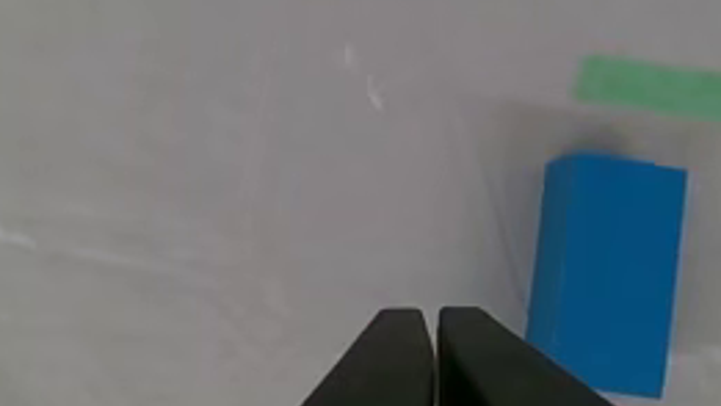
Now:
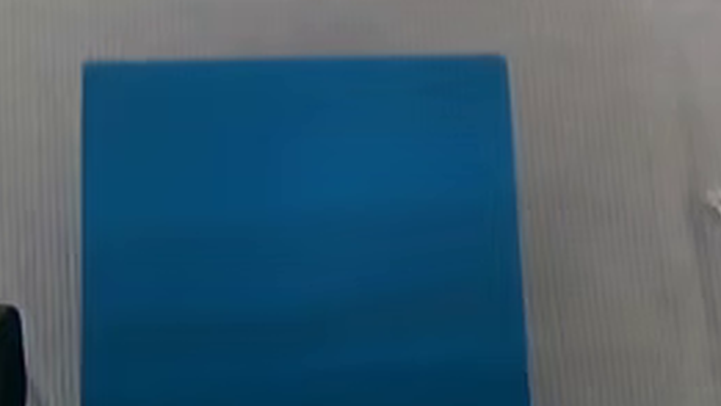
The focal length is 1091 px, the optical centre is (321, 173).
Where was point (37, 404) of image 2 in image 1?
[506, 246]
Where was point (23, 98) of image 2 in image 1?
[513, 144]
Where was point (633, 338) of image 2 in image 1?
[701, 259]
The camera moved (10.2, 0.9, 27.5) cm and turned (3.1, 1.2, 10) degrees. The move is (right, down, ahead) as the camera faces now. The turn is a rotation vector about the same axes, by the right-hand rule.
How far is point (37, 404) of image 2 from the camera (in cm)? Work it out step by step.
Same point in image 1: (506, 246)
Lens distortion: small
Corrected for the turn = (506, 246) rotated by (-3.1, -1.2, -10) degrees = (498, 274)
Parallax in x = 498 - 37 = 461 px
Pixels from centre = 498 - 321 = 177 px
Depth = (focal length * move right - pixels from centre * move ahead) / parallax = (1091 * 10.2 - 177 * 27.5) / 461 = (11128.2 - 4867.5) / 461 = 6260.7 / 461 = 13.6 cm
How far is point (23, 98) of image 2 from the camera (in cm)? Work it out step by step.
Same point in image 1: (513, 144)
Lens distortion: small
Corrected for the turn = (513, 144) rotated by (-3.1, -1.2, -10) degrees = (487, 172)
Parallax in x = 487 - 23 = 464 px
Pixels from centre = 487 - 321 = 166 px
Depth = (focal length * move right - pixels from centre * move ahead) / parallax = (1091 * 10.2 - 166 * 27.5) / 464 = (11128.2 - 4565) / 464 = 6563.2 / 464 = 14.1 cm
